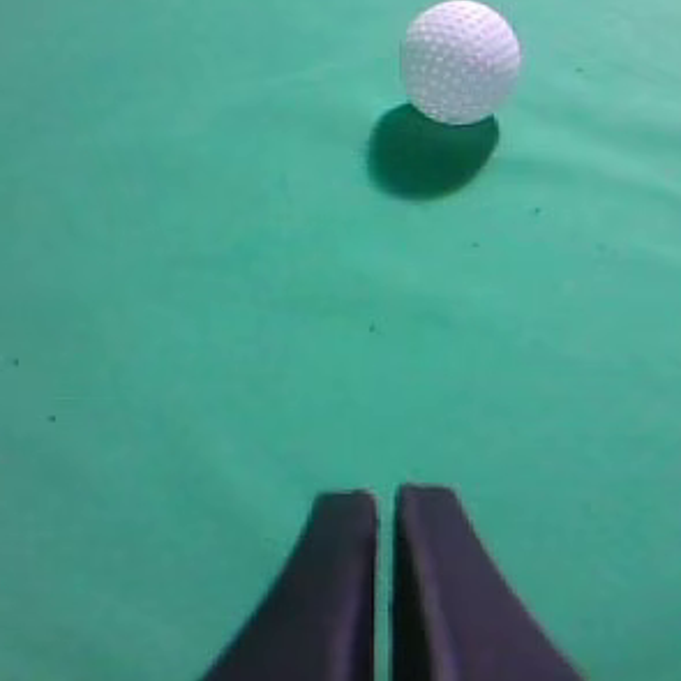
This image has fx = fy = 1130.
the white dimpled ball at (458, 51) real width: 4 centimetres
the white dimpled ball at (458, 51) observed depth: 36 centimetres
